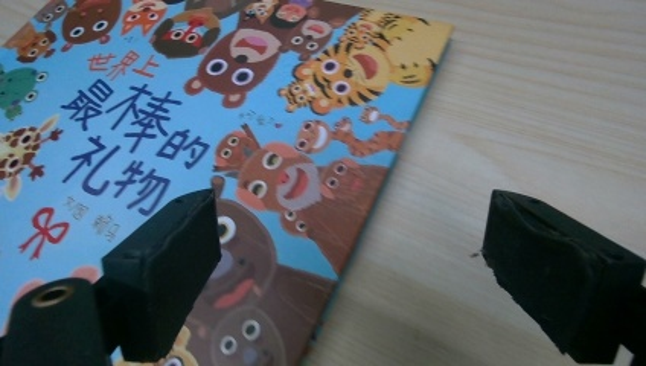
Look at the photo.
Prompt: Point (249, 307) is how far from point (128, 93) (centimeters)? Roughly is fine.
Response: 14 cm.

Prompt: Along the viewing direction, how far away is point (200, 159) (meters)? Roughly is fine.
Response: 0.16 m.

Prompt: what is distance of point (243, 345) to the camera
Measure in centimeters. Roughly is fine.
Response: 12 cm.

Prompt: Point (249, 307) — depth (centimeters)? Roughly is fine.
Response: 13 cm.

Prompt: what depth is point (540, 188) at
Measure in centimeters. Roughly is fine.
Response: 14 cm.

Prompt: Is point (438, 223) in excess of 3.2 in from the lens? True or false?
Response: True.

